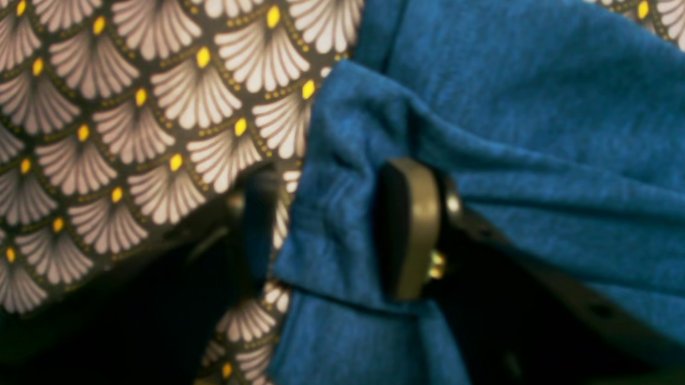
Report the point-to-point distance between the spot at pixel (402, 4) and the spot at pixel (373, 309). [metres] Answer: Measured in 3D, the distance from the spot at pixel (402, 4) to the spot at pixel (373, 309) is 0.102 m.
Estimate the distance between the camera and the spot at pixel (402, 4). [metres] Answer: Along the camera's viewing axis, the spot at pixel (402, 4) is 0.109 m out.
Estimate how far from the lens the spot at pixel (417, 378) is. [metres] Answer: The distance from the camera to the spot at pixel (417, 378) comes out to 0.119 m.
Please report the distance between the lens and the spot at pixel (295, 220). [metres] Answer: Relative to the camera, the spot at pixel (295, 220) sits at a depth of 0.119 m.
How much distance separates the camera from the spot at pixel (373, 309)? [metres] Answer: The estimated depth of the spot at pixel (373, 309) from the camera is 0.111 m.
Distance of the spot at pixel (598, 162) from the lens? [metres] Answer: From the look of it, the spot at pixel (598, 162) is 0.111 m from the camera.
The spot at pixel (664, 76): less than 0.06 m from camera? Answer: nope
